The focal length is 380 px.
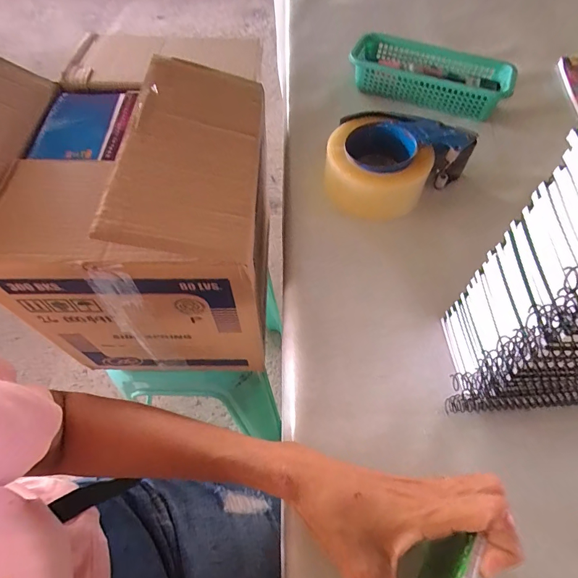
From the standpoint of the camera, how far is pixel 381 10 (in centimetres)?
71.3

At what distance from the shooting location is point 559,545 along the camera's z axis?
28.2 cm

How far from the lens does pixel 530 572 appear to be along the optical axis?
0.273 metres

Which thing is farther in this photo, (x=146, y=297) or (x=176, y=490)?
(x=176, y=490)

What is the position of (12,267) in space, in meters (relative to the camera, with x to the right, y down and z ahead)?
(-0.258, -0.020, 0.350)

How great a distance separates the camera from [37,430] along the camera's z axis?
268 mm

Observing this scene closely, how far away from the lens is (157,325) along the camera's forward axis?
0.452 meters

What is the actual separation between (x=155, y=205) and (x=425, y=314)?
0.931 feet

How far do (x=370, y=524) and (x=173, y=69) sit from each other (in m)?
0.455

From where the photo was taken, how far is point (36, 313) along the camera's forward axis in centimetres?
41.9

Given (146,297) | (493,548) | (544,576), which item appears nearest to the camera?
(493,548)

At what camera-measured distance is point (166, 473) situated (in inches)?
11.81

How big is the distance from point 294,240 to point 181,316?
156 mm

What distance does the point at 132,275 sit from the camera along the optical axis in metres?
0.361

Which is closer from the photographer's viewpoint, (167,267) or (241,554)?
(167,267)

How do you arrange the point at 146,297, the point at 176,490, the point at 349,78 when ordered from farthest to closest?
the point at 349,78 → the point at 176,490 → the point at 146,297

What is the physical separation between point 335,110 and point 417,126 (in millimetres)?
140

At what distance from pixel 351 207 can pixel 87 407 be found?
31.8cm

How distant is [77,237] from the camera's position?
362 millimetres

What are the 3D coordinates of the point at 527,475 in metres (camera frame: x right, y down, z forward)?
(0.192, 0.150, 0.301)

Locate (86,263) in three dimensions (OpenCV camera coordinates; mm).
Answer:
(-188, -23, 350)

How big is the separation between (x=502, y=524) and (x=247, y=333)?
12.73 inches

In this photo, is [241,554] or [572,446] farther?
[241,554]
